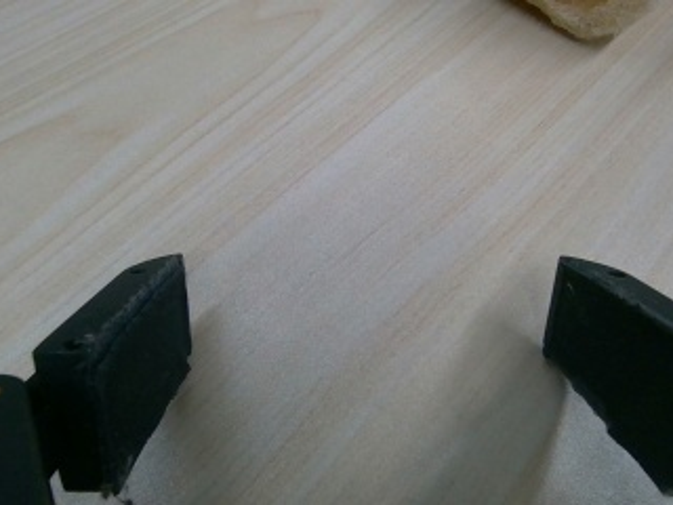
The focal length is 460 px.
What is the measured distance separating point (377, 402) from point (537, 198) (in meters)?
0.072

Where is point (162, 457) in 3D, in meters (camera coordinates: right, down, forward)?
(-0.038, 0.045, 0.098)

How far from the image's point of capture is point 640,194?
0.424ft

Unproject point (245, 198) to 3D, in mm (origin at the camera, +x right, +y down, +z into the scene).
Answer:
(-25, -15, 127)

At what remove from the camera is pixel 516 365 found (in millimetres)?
108

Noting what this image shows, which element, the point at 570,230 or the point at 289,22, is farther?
the point at 289,22

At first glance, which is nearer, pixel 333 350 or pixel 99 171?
pixel 333 350

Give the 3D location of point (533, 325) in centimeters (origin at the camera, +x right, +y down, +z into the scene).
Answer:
(4.8, 1.8, 11.2)

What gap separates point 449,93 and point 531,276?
0.064m

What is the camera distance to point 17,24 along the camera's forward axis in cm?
15.8

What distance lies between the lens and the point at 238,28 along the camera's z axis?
6.20 inches

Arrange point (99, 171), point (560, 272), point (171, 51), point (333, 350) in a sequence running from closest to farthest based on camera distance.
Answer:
point (560, 272) → point (333, 350) → point (99, 171) → point (171, 51)

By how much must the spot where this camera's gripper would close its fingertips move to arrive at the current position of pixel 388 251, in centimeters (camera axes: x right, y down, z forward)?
(0.6, -0.8, 0.7)

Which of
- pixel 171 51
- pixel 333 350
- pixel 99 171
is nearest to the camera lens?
pixel 333 350

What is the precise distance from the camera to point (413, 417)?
10.2cm

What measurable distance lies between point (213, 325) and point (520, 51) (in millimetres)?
132

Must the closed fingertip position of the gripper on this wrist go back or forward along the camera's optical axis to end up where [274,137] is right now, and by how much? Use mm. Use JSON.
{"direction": "forward", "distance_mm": 23}

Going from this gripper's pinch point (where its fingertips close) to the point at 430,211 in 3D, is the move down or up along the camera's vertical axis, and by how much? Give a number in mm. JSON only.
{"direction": "up", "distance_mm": 19}

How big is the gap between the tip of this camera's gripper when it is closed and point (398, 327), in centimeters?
1.3

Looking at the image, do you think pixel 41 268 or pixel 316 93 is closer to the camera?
pixel 41 268

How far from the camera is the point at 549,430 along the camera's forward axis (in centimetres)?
10.2

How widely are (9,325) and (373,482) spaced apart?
0.311 ft

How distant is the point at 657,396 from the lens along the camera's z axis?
6.8 centimetres

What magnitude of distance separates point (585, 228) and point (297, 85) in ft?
0.312

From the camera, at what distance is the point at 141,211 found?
125mm

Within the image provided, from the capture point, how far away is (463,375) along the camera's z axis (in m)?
0.107

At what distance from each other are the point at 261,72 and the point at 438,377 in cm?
10.8
